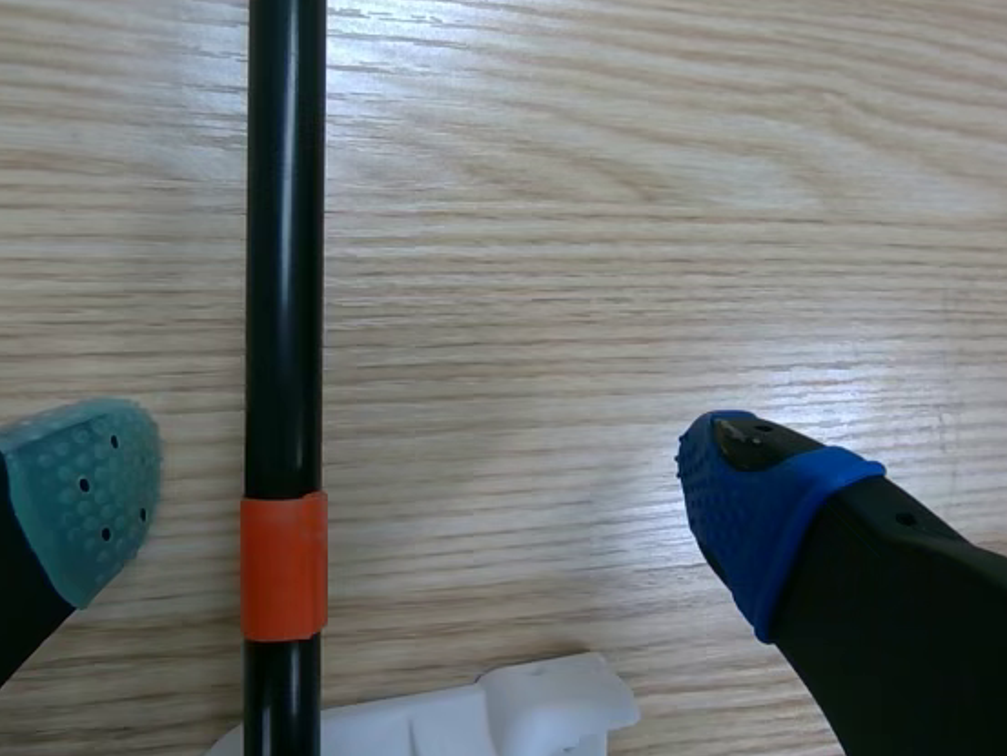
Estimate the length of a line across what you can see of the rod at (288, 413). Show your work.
True size ~ 1.1 cm
Endpoints: (246, 413), (321, 413)
Apparent size = 321 - 246 = 75 px
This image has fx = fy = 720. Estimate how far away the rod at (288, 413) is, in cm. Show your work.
Depth = focal length * true size / apparent size = 720 * 1.1 / 75 = 10.6 cm
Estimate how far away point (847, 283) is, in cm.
16.6
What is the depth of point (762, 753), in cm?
17.2
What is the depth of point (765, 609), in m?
0.098
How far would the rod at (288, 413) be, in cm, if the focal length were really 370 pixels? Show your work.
Depth = focal length * true size / apparent size = 370 * 1.1 / 75 = 5.4 cm
